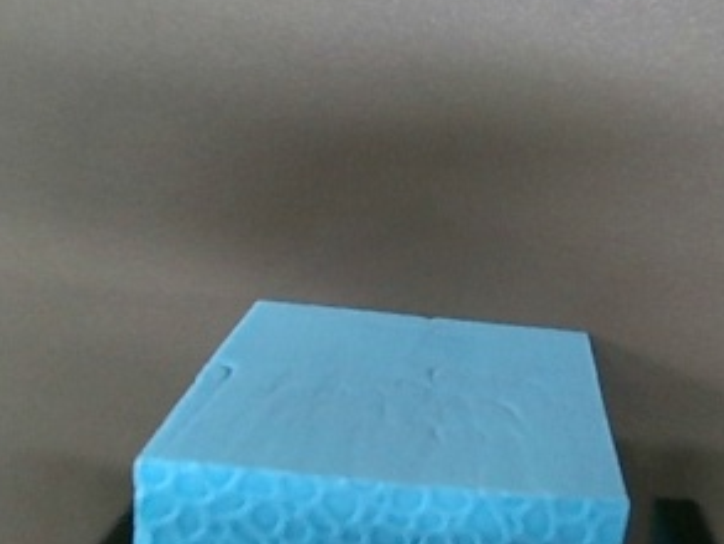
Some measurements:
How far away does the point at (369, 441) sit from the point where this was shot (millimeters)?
127
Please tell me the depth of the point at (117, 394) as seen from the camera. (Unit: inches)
7.1
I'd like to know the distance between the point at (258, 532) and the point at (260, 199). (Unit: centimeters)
6.3
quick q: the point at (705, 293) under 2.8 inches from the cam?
no
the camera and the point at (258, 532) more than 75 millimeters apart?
yes
